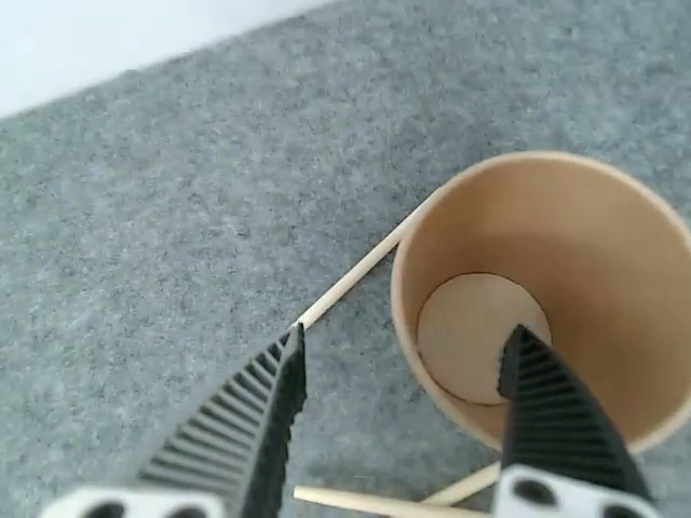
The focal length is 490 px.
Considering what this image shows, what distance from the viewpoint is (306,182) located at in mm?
227

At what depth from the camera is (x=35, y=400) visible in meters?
0.21

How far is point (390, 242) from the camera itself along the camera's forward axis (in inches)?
8.38

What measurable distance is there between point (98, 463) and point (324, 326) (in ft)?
0.35

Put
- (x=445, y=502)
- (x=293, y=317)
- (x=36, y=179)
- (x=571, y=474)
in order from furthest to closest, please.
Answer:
(x=36, y=179), (x=293, y=317), (x=445, y=502), (x=571, y=474)

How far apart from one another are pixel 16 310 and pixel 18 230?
39mm

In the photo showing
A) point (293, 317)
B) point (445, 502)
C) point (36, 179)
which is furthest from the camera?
point (36, 179)

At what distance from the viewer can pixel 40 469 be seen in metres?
0.20

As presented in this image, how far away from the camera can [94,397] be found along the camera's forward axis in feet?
0.68

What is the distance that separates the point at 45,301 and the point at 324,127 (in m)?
0.15

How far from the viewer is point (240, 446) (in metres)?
0.09

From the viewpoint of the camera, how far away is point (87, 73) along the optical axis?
0.817ft

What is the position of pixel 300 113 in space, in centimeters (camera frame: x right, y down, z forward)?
(-2.1, -7.1, 23.7)

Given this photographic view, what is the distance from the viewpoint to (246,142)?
236 millimetres

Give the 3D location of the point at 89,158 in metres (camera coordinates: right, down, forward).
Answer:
(-0.125, -0.050, 0.241)

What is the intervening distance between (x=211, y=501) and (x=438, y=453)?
132 millimetres

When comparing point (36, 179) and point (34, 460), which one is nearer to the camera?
point (34, 460)

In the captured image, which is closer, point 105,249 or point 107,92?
point 105,249

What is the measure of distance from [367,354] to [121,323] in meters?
0.11

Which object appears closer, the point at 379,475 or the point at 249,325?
the point at 379,475

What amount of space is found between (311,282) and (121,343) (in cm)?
8.6

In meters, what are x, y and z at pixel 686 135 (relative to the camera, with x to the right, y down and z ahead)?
(0.153, -0.055, 0.217)

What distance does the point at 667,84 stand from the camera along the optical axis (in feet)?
0.74
